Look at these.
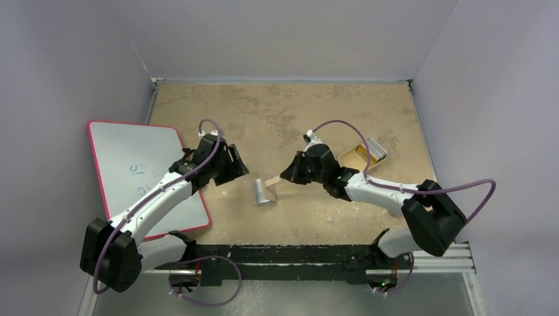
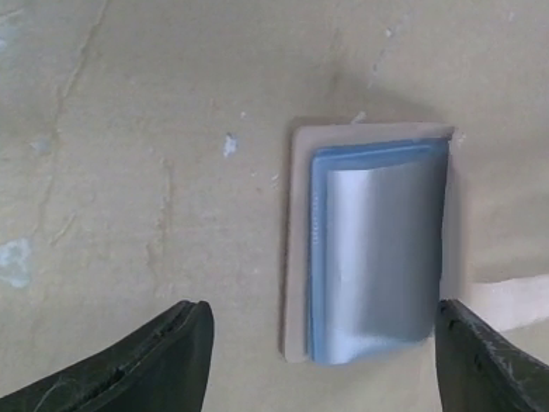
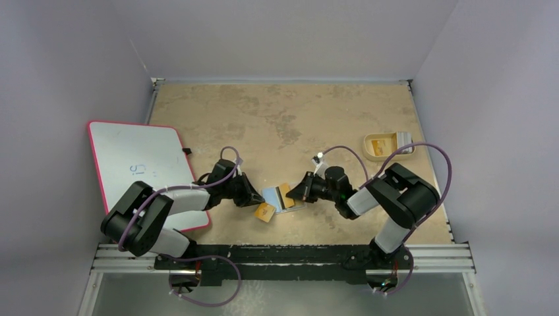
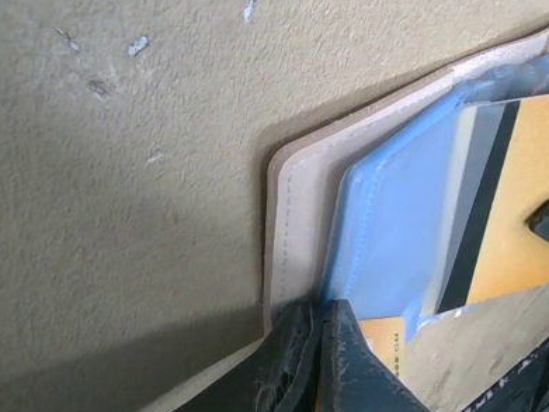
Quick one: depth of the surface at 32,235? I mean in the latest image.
95 millimetres
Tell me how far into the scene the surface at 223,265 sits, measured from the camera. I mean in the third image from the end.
244 millimetres
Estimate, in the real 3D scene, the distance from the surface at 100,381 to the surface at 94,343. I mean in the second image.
149 millimetres
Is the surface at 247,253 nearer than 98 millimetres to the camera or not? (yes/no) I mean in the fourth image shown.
no
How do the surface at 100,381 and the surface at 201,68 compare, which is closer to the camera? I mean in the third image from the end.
the surface at 100,381
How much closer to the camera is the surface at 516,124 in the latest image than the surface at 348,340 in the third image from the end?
115 millimetres
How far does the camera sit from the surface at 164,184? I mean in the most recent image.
106 millimetres
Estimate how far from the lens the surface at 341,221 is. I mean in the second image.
253 millimetres
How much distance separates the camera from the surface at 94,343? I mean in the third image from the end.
235 millimetres
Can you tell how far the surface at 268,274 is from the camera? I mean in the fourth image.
135 millimetres
